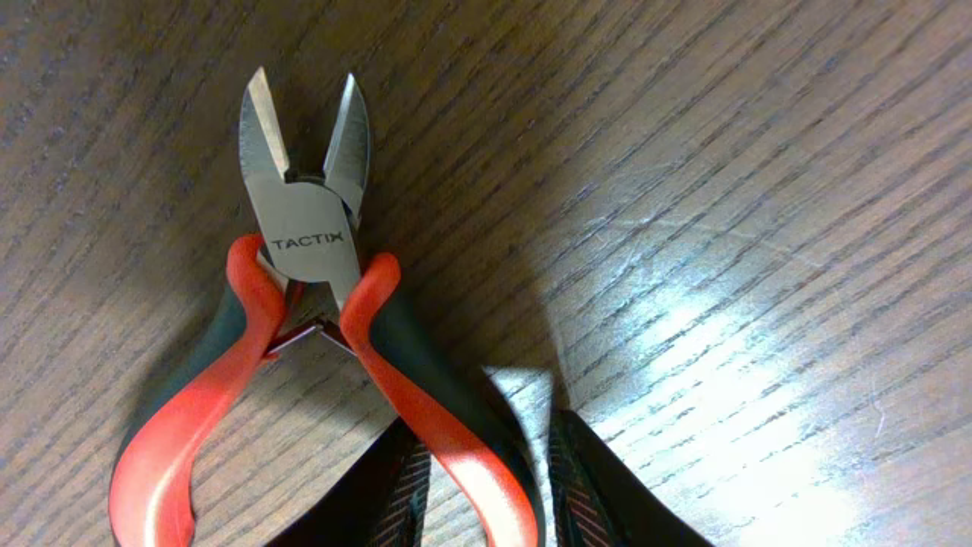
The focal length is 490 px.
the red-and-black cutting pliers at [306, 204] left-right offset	left 2.5 centimeters
